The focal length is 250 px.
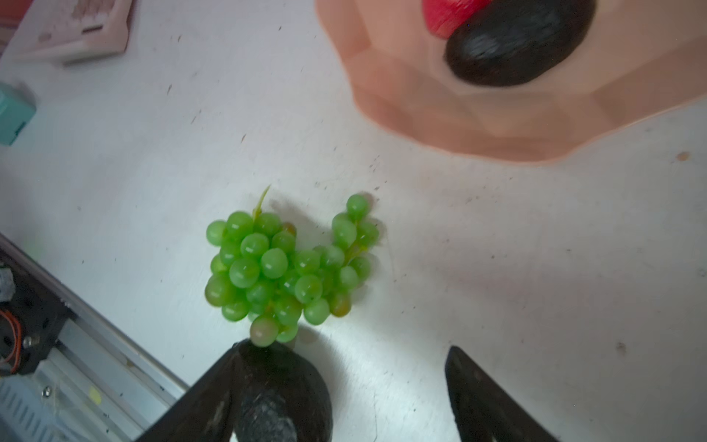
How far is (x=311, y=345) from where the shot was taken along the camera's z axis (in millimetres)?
206

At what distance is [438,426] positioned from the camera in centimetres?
17.8

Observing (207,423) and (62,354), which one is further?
(62,354)

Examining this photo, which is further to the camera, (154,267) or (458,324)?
(154,267)

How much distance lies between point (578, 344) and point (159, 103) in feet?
1.452

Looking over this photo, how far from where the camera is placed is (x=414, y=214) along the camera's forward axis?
0.680ft

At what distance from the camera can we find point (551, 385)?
0.555ft

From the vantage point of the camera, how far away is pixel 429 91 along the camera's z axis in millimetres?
211

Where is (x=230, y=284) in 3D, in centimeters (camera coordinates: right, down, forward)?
(-6.9, 3.8, 15.6)

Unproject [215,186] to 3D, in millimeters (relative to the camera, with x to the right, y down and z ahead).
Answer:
(-127, -32, 252)

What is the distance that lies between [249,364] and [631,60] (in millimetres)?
311

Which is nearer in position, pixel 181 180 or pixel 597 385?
pixel 597 385

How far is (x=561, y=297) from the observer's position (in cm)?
17.6

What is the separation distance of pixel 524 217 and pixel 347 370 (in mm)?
178

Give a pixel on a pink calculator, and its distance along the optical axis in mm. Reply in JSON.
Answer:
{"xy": [76, 26], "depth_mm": 304}

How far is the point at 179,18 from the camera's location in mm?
304

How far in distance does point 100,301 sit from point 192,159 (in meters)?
0.168

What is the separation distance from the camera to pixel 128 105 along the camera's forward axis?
29.7 centimetres
